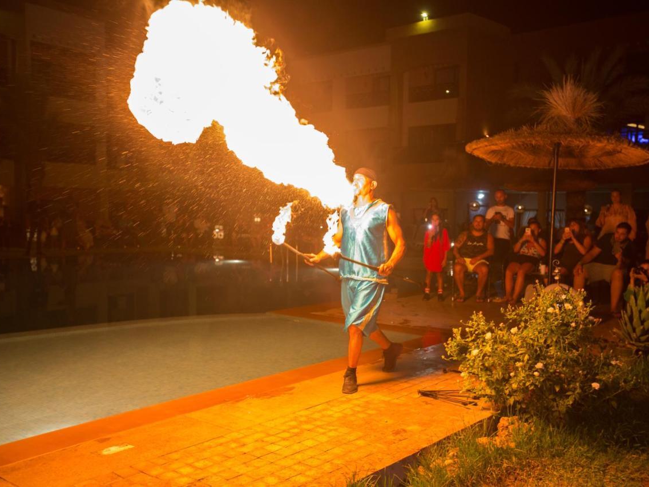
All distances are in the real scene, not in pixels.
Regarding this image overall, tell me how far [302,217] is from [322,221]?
64.7 inches

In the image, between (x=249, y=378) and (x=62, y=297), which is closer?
(x=249, y=378)

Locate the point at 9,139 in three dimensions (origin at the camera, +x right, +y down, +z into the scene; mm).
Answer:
(-16349, -5402, 34467)

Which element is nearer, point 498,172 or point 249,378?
point 249,378

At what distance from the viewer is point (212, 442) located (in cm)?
477

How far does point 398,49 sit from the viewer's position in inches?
1529

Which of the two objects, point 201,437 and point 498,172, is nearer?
point 201,437

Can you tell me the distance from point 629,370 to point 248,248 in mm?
26388

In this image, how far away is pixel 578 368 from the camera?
471 cm

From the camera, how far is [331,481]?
4.03 meters

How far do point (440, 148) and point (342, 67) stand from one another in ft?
31.4

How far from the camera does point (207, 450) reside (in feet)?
15.2

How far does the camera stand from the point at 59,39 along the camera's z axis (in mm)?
38794

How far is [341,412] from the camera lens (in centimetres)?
546

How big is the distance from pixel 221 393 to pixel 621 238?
7115 millimetres

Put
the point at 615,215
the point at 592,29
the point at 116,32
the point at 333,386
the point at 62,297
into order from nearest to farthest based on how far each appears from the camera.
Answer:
1. the point at 333,386
2. the point at 615,215
3. the point at 62,297
4. the point at 592,29
5. the point at 116,32

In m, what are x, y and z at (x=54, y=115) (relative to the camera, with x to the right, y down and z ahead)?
(-13.84, -6.59, 33.94)

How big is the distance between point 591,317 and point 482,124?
33.4m

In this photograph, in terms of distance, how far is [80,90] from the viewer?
4195 centimetres

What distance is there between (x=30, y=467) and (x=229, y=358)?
360 centimetres

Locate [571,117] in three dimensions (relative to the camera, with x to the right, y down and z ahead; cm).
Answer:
(319, -163, 840)

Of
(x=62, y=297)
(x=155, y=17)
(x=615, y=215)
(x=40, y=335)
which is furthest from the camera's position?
(x=62, y=297)

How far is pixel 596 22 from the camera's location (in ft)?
103
